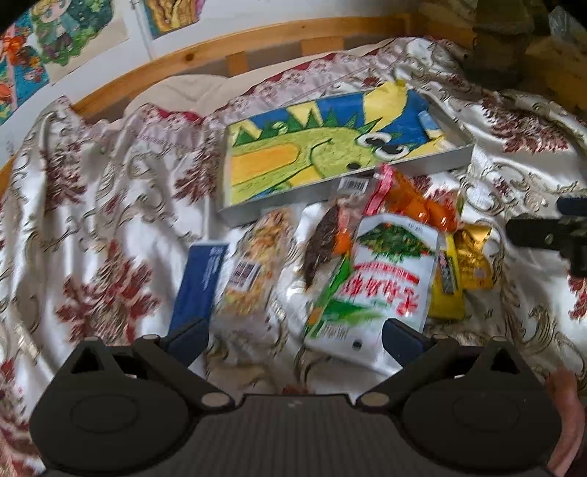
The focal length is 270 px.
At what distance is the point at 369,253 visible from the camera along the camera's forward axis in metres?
0.245

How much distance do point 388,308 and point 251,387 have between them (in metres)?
0.123

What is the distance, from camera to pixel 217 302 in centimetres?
25.4

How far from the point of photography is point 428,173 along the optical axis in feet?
1.033

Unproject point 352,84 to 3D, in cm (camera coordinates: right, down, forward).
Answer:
(12.2, -36.8, 49.7)

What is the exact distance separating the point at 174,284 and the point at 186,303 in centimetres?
3.4

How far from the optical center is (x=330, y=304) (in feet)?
0.781

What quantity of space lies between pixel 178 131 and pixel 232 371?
0.460 metres

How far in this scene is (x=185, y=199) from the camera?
403 mm

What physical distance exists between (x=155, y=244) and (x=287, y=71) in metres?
0.468

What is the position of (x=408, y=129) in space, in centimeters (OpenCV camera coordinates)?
(18.6, -20.8, 38.8)

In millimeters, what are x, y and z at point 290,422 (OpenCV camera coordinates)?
(-1, 37, 52)

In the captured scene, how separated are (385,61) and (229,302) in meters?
0.649

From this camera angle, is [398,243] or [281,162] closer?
[398,243]

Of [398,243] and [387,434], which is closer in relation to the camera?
[387,434]

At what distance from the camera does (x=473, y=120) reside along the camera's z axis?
362mm

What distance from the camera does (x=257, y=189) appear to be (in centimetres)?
37.5

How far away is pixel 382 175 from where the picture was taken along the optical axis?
10.57 inches

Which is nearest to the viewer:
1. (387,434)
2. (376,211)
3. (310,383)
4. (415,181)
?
(387,434)

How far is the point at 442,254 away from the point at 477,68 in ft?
1.272

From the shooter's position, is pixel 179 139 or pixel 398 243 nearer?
pixel 398 243

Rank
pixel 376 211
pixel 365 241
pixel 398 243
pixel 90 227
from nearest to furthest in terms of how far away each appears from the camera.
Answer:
pixel 398 243 → pixel 365 241 → pixel 376 211 → pixel 90 227

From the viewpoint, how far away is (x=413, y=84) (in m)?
0.445
